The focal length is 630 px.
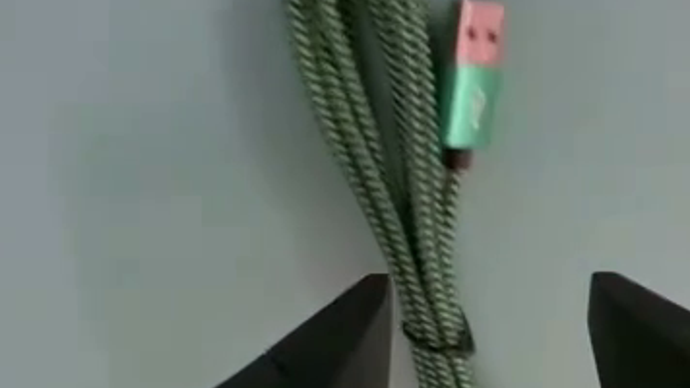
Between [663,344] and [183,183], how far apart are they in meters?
0.11

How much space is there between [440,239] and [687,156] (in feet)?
0.22

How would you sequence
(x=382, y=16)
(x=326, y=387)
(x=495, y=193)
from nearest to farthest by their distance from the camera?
(x=326, y=387)
(x=382, y=16)
(x=495, y=193)

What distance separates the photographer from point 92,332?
155mm

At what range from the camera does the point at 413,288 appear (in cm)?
13.8

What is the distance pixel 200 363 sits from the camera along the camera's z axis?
15.8 cm

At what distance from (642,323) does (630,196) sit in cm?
7.7

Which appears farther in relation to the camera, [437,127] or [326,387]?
[437,127]

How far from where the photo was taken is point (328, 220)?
0.490ft

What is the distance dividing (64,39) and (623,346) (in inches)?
4.75

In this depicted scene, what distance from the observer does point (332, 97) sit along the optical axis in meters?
0.13

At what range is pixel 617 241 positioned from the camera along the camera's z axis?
151 millimetres

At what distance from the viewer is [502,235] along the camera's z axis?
0.493ft

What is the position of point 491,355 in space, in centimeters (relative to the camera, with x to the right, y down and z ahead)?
(3.8, 4.2, 16.1)

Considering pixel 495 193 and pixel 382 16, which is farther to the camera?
pixel 495 193

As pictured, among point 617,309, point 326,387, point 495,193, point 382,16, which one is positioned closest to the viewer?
point 326,387

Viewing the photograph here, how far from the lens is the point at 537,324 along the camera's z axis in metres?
0.16

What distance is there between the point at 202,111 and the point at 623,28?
0.315 feet

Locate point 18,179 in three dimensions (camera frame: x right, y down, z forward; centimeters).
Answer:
(-6.8, -0.3, 14.5)

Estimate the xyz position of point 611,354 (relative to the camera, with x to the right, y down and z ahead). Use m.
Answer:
(0.040, 0.024, 0.091)

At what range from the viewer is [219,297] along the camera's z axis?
0.504 feet

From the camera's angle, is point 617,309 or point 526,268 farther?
point 526,268
